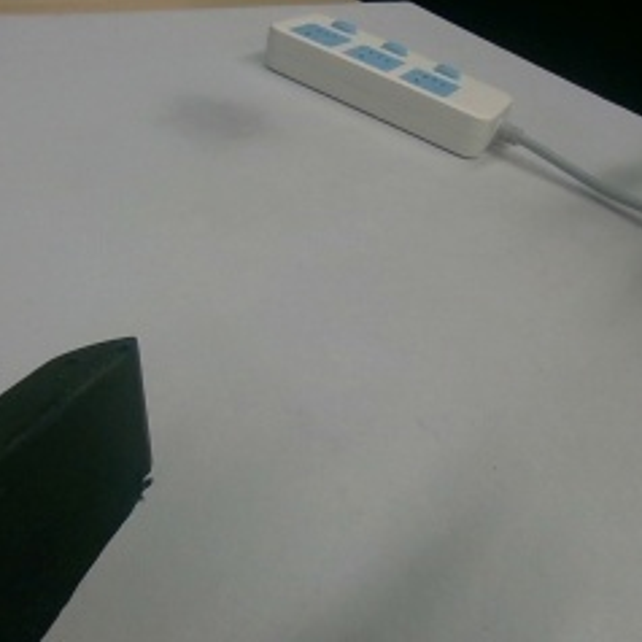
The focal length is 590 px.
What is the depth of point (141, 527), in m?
0.155
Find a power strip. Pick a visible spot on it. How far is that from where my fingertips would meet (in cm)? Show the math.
Where the fingertips would meet: at (427, 357), depth ≈ 11.4 cm
Power strip: at (360, 68), depth ≈ 37.2 cm
Ahead = object depth - fingertip depth = 37.2 - 11.4 = 25.8 cm
Right of the fingertips ≈ -2.1 cm
Down from the fingertips ≈ -16.7 cm
Distance = sqrt(ahead^2 + right^2 + down^2) = sqrt(25.8^2 + (-2.1)^2 + (-16.7)^2) = 30.8 cm
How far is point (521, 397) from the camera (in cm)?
22.9
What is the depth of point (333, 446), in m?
0.189
